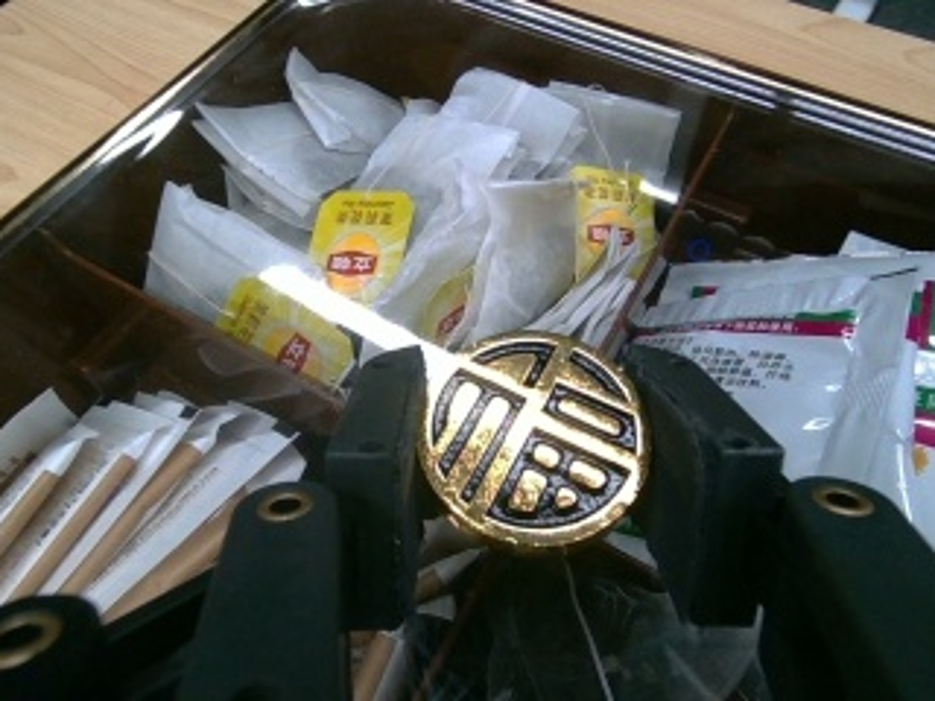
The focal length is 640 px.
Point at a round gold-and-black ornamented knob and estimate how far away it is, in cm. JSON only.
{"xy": [533, 445], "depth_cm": 8.7}
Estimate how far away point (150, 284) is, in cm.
16.2
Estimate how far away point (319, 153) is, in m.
0.17
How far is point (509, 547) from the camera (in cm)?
8.1
